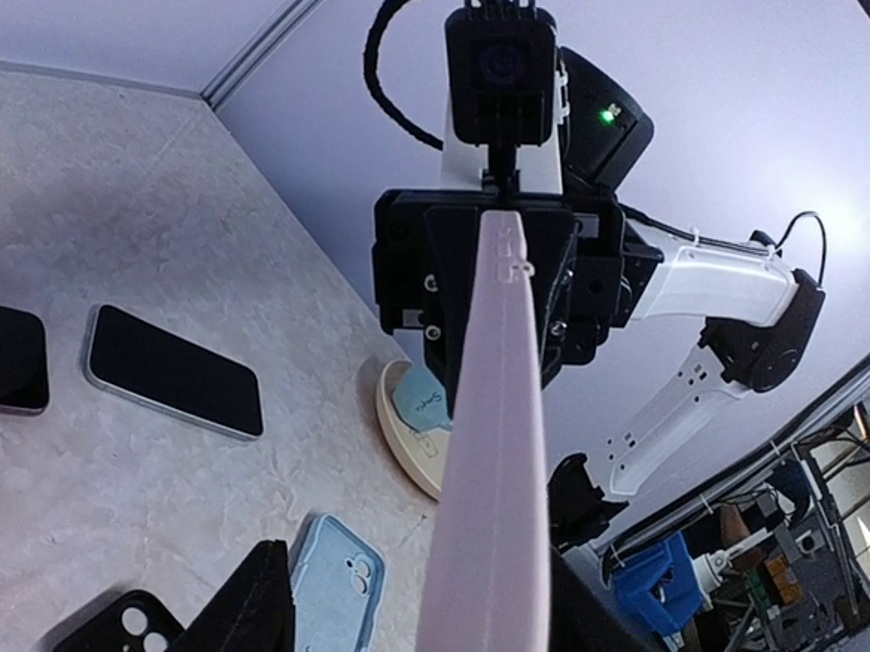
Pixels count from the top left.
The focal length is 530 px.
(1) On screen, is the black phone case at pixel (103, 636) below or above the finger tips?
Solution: below
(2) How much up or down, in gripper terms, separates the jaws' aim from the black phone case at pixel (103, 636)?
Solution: down: 6 in
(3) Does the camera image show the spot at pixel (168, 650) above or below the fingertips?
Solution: below
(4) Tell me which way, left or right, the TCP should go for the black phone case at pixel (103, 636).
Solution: left
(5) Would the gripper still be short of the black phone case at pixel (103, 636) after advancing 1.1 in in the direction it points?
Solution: yes
